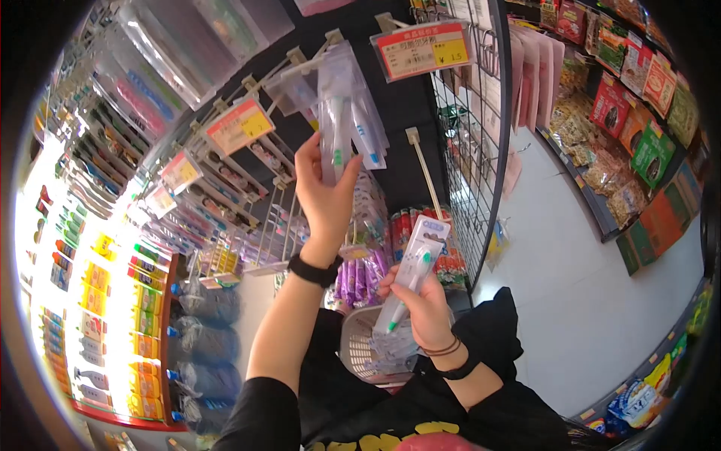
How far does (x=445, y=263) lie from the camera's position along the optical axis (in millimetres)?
662

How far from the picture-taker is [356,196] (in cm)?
51.5

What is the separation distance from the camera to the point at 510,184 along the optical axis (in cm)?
36.2

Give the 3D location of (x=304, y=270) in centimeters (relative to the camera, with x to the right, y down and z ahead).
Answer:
(-7.9, 5.7, 27.8)

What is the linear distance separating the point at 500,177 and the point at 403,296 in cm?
21.0

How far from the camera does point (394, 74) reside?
0.156 m

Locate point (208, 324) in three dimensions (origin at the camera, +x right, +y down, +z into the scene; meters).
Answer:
(-0.911, 0.573, 1.006)

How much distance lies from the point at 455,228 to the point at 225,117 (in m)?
0.756

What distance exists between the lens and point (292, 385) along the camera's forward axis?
252mm

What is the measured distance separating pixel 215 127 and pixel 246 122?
3.8 centimetres

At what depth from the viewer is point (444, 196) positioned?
0.810 meters

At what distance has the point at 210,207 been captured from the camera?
35.8 centimetres

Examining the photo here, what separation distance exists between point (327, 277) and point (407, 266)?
10.7 cm

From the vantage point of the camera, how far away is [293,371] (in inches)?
10.15

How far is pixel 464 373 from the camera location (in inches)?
10.59

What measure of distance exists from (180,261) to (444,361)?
5.784 ft

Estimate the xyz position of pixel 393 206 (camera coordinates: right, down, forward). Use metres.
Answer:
(0.100, -0.072, 0.886)
